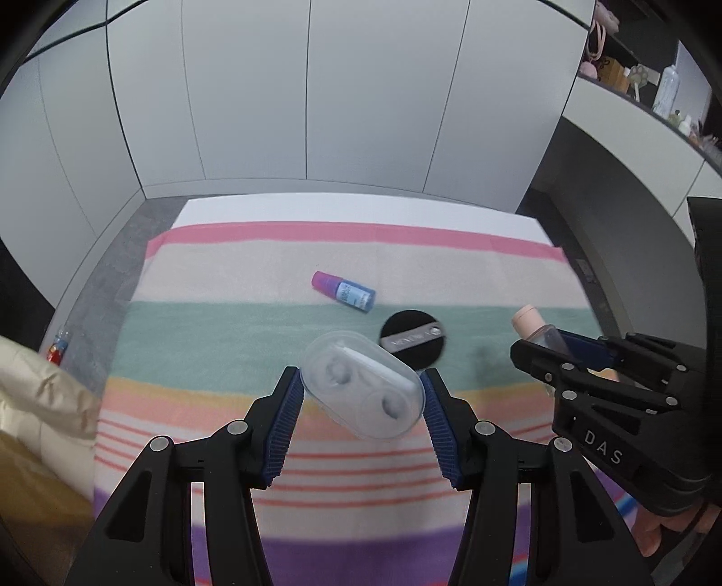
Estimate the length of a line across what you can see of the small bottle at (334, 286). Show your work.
Physical size ≈ 5.9 cm
Endpoints: (312, 277), (373, 302)
Apparent size = √((373 − 312)² + (302 − 277)²) = 66 px
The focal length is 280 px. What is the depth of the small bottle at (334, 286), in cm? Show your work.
Depth = focal length × physical size ÷ apparent size = 280 × 5.9 ÷ 66 = 25.0 cm
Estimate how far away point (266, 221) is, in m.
0.30
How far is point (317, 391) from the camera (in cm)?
11.3
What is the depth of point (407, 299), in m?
0.26
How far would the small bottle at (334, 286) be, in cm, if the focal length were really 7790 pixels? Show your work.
Depth = focal length × physical size ÷ apparent size = 7790 × 5.9 ÷ 66 = 696.4 cm
